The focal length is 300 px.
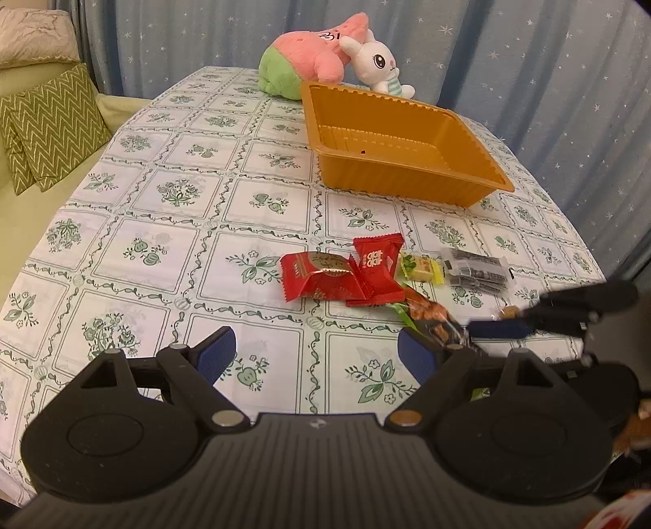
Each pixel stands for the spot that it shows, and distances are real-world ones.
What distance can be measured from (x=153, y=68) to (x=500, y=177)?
1204 mm

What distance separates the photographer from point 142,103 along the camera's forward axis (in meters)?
0.847

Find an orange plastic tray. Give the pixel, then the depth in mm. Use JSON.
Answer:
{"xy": [411, 179], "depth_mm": 328}

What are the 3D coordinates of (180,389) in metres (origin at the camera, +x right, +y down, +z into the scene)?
(-0.036, 0.035, 0.069)

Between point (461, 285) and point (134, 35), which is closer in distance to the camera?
point (461, 285)

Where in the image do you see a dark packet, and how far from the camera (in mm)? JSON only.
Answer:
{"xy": [476, 269], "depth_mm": 271}

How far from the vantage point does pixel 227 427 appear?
5.7 cm

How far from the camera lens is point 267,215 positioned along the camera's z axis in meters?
0.297

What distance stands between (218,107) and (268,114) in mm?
88

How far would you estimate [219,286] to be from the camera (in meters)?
0.232

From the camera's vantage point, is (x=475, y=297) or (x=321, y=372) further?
(x=475, y=297)

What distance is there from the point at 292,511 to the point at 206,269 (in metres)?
0.224

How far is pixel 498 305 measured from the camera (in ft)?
0.900

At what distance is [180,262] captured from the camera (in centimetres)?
23.8

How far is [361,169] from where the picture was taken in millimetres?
311

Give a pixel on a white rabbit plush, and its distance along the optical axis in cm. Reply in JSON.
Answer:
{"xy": [376, 65], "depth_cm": 47.9}

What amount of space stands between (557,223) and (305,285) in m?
0.511

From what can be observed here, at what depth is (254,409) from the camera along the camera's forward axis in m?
0.175

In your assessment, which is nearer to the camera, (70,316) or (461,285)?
(70,316)

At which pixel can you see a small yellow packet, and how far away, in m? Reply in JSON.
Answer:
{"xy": [421, 267], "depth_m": 0.273}

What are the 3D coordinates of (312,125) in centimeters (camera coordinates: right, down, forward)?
(-0.5, -14.4, 30.9)
